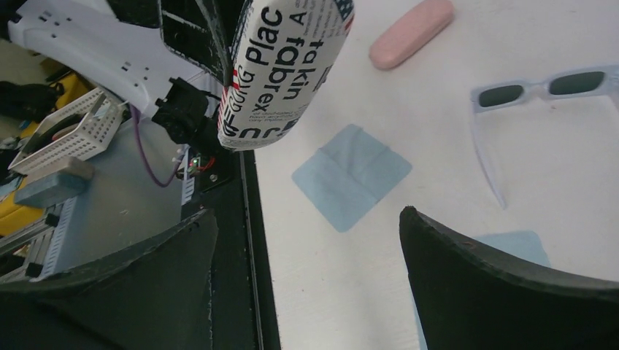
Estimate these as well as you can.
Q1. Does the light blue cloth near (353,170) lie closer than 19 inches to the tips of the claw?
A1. yes

